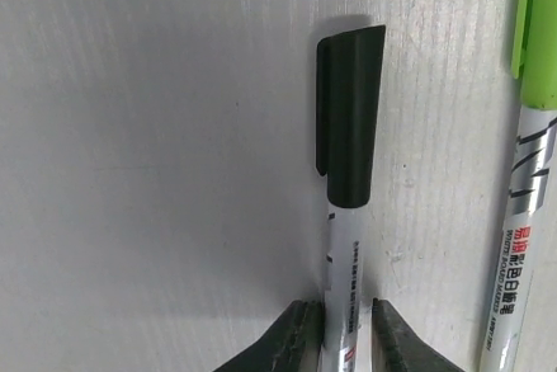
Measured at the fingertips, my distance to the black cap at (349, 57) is 0.07 m.
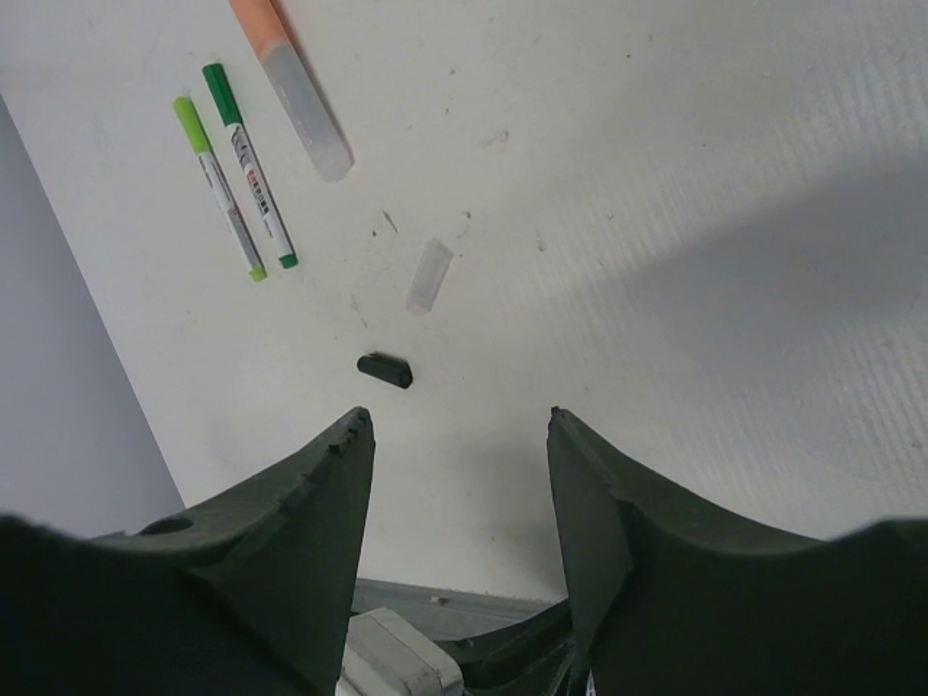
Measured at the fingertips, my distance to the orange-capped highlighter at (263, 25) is 0.27 m.
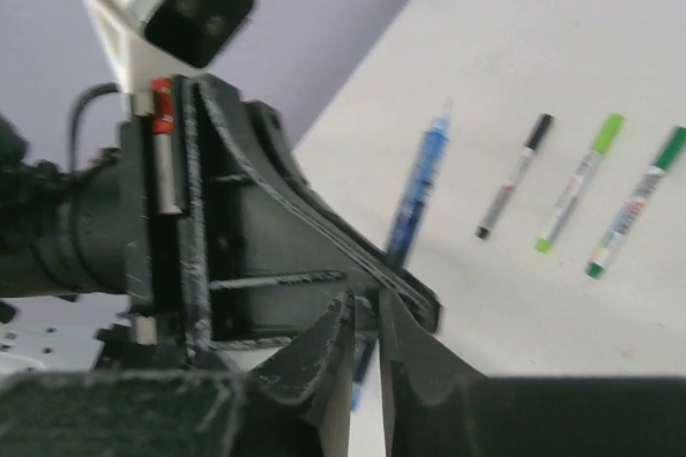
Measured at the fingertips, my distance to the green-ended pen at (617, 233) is 0.26 m.
